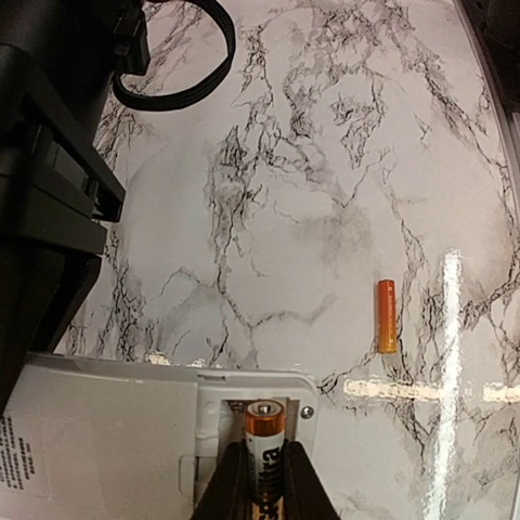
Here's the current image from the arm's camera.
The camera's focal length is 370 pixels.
[request] When passing the gold-tipped battery at pixel 265,416 over to the orange-red battery at pixel 386,287, does the object travel leftward in the photo?
Options: no | yes
[reply] no
[request] From which side should air be blown at the orange-red battery at pixel 386,287 to move it toward the photo's middle, left or right?
Options: right | left
[reply] right
[request] If a photographer sorted just the orange-red battery at pixel 386,287 and the gold-tipped battery at pixel 265,416 into near and far layers, would the gold-tipped battery at pixel 265,416 go in the background or the foreground?
Options: the foreground | the background
[reply] the foreground
[request] If a point cloud filter discards everything nearer than a cutoff distance, which of the gold-tipped battery at pixel 265,416 or the orange-red battery at pixel 386,287 could survive while the other is cut?
Options: the gold-tipped battery | the orange-red battery
[reply] the orange-red battery
